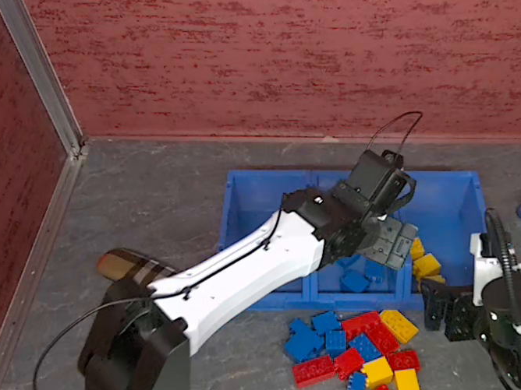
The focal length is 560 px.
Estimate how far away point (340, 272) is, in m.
1.02
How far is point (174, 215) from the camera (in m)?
1.12
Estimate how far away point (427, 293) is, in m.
0.74
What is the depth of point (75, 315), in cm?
98.1
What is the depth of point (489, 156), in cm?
121.2
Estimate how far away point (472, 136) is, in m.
1.27
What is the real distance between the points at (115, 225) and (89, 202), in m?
0.09
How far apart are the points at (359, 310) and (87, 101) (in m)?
0.72
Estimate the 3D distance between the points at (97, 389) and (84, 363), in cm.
2.7
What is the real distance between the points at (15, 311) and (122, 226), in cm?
24.2
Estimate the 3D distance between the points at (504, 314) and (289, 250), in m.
0.23
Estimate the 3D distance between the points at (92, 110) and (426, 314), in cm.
86.2
